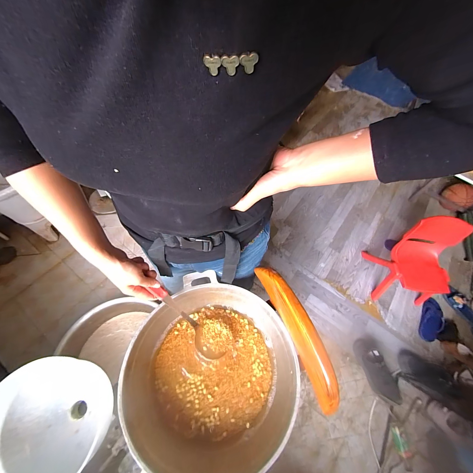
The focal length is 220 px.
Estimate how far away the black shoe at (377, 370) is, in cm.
114.6
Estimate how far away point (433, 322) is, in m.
1.292
